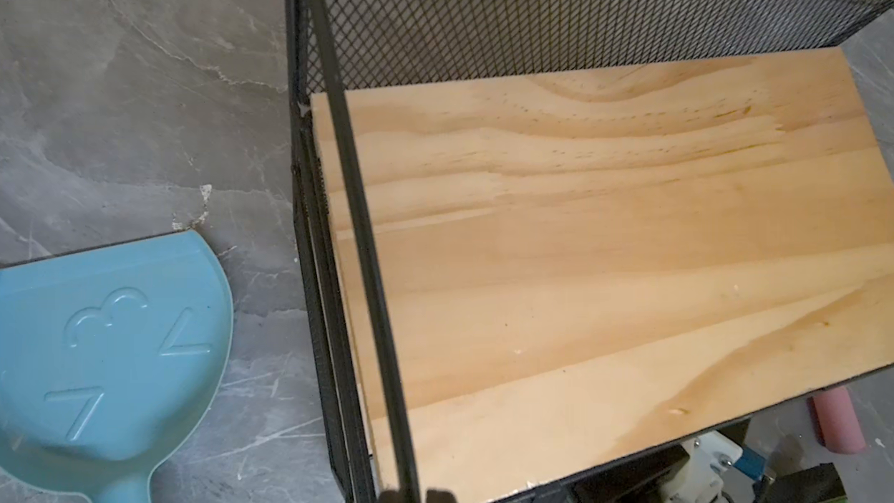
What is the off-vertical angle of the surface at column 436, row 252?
89°
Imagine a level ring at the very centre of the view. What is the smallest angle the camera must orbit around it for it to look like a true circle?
22°
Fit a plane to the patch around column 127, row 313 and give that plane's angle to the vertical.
89°
